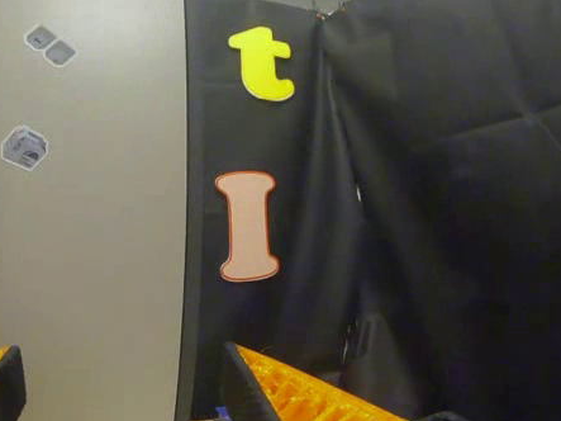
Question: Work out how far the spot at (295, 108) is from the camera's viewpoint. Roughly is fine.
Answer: 107 centimeters

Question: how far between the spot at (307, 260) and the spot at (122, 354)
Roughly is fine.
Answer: 69 centimeters

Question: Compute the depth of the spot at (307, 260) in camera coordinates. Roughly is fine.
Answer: 99 centimeters

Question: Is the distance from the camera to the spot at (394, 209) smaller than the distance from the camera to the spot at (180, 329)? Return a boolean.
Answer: False

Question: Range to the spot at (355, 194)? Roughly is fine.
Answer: 99 centimeters

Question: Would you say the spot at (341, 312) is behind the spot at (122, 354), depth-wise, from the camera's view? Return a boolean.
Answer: True

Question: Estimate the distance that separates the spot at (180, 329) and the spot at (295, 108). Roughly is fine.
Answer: 84 centimeters

